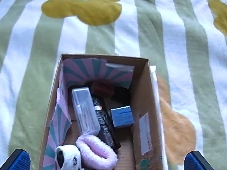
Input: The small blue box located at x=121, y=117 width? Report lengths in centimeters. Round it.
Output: Best guess: 4 cm.
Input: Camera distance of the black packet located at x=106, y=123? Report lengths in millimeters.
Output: Approximately 320 mm.
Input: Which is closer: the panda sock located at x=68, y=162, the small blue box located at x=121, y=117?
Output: The panda sock, it seems.
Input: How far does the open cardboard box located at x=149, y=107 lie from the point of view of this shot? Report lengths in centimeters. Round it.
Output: It's roughly 27 cm from the lens.
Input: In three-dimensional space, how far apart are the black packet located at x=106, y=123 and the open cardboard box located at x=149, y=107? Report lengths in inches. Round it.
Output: The distance is about 3 in.
